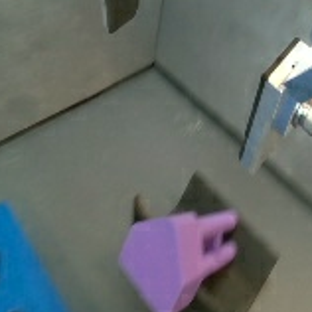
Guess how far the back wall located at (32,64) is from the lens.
Approx. 442 millimeters
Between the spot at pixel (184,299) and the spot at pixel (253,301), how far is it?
Approx. 139 millimeters
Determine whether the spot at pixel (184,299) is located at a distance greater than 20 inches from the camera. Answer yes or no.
No
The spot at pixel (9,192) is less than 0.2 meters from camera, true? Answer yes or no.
No
